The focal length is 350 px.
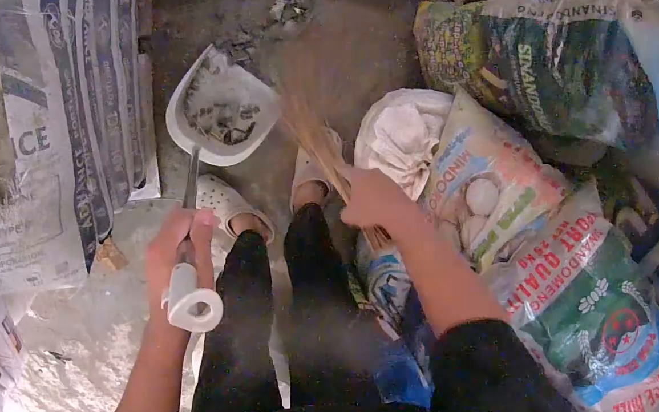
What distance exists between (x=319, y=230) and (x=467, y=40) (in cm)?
62.1

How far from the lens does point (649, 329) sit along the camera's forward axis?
390 mm

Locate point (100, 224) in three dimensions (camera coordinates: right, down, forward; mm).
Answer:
(-426, 19, 555)

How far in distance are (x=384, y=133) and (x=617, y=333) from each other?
2.033 feet

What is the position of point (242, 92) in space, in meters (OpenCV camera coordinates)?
(-0.223, -0.303, 0.871)

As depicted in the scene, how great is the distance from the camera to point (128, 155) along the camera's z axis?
0.668 meters

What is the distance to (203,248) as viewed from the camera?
12.69 inches

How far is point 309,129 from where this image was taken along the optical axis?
36.76 inches

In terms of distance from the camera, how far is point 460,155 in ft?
2.226

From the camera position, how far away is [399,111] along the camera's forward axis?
74.3cm

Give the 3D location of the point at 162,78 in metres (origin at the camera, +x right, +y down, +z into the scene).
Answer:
(-0.446, -0.361, 0.833)

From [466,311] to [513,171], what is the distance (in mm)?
313

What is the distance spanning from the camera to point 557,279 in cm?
48.7

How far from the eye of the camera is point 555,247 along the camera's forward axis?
0.496 metres

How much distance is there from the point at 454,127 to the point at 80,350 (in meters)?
1.619

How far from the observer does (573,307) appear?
1.551 feet

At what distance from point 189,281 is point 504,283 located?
0.609 meters
